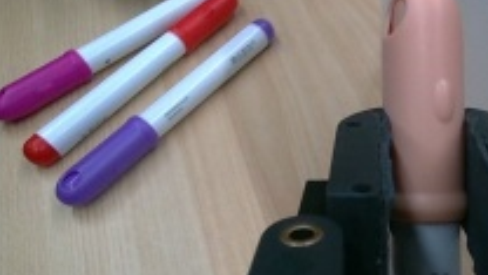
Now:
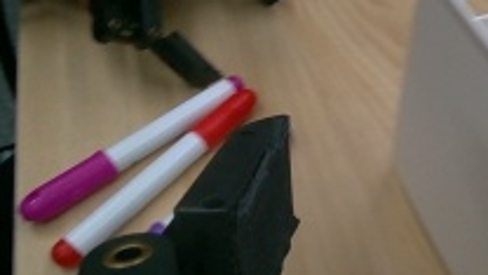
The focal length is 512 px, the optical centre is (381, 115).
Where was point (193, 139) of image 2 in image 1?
[170, 39]
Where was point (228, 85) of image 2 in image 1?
out of view
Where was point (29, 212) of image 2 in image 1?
out of view
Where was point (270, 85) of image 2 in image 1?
out of view
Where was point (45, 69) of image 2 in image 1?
out of view
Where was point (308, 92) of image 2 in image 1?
out of view
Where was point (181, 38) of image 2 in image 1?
out of view
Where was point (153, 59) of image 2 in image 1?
out of view
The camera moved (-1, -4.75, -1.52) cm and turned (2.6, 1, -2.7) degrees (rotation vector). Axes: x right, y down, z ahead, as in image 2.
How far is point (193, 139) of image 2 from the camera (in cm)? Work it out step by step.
Same point in image 1: (170, 39)
Lens distortion: small
Corrected for the turn = (170, 39) rotated by (-2.6, -1, 2.7) degrees = (164, 52)
Parallax in y = 52 - 139 = -87 px
Pixels from centre = 52 - 115 = -63 px
Depth = (focal length × move down - pixels from centre × move ahead) / parallax = (512 × (-4.75) - (-63) × (-1.52)) / (-87) = (-2432 - 95.76) / (-87) = -2527.76 / (-87) = 29.1 cm
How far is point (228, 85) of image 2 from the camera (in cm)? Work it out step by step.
Same point in image 1: out of view, so can't triangulate
Depth by eye ≈ 31.4 cm
